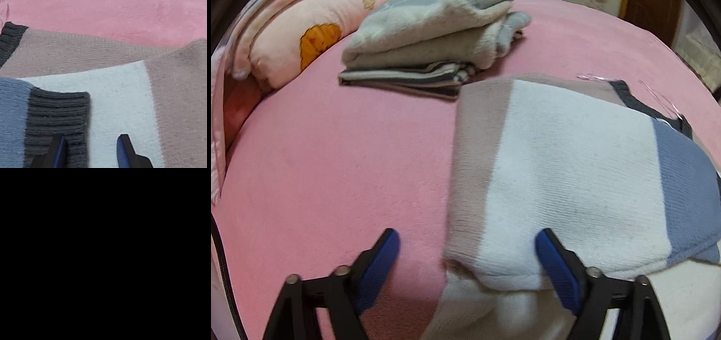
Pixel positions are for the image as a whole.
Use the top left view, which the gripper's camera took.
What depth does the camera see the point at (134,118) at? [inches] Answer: 4.7in
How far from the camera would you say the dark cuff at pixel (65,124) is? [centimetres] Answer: 11.8cm
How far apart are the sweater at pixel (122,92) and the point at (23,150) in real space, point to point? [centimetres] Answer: 7.6cm
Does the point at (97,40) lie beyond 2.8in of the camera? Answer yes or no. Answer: yes
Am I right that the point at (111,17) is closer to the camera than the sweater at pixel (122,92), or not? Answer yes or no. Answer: no
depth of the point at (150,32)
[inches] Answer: 6.2in
